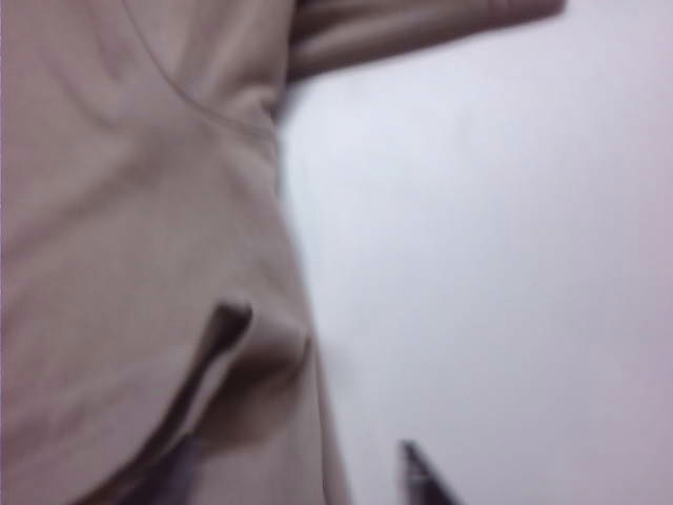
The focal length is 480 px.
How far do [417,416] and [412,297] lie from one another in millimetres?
44

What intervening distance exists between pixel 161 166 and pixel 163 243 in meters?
0.03

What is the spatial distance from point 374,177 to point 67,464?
17.7cm

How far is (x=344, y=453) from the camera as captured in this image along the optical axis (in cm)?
18.2

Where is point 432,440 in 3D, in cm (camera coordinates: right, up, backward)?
(3.3, -6.9, -17.5)

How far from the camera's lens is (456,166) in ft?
0.60

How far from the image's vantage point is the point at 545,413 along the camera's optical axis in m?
0.17

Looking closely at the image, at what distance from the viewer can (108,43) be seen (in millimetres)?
224

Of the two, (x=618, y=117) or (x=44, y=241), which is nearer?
(x=618, y=117)

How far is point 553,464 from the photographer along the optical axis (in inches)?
6.47

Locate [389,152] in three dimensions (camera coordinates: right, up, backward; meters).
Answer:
(0.019, 0.039, -0.191)

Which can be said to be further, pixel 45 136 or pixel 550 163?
pixel 45 136

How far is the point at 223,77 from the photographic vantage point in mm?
212

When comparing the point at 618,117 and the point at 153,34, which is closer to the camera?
the point at 618,117

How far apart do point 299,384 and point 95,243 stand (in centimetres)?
11.5

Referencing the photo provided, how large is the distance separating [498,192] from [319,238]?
72 mm

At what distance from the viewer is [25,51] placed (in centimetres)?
23.5

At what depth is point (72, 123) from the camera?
225 mm

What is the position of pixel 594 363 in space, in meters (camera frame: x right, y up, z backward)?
(0.086, -0.039, -0.165)

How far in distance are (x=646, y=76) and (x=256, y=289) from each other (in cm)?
16.5

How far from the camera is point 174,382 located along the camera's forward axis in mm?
195
